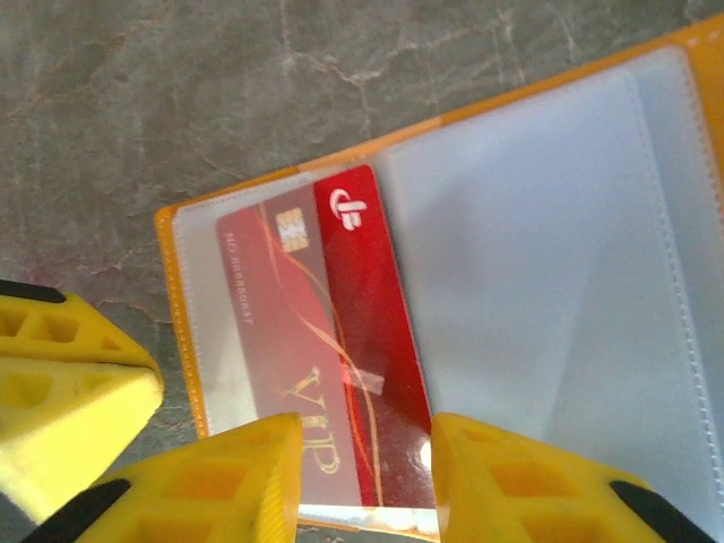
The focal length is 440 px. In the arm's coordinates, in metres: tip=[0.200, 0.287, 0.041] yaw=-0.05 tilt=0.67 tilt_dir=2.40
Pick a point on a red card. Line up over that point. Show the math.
Red card: at (328, 339)
Spot straight below the gripper: (406, 408)
Error right in the picture ≈ -0.023 m
Error up in the picture ≈ 0.015 m
Picture right, in the arm's axes = (cos(yaw), sin(yaw)) = (cos(-0.05), sin(-0.05)) = (0.999, -0.050)
Picture up, in the arm's axes = (-sin(yaw), cos(yaw)) = (0.050, 0.999)
Move = error right × picture right + error up × picture up = -0.023 × (0.999, -0.050) + 0.015 × (0.050, 0.999) = (-0.022, 0.016) m
Target = tip + move = (0.200, 0.287) + (-0.022, 0.016) = (0.178, 0.303) m
Length of the move = √((-0.022)² + 0.016²) = 0.027 m
Lined up already (within 0.02 m)? 0.027 ≥ 0.02, so no
